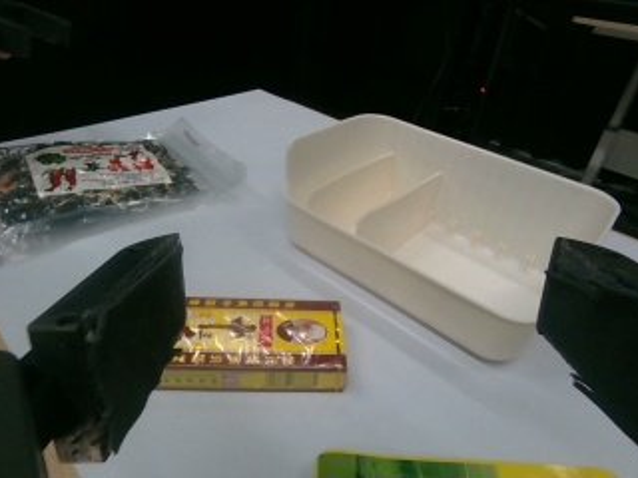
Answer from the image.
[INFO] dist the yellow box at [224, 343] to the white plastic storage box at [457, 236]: 10 inches
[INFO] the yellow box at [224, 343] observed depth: 11 inches
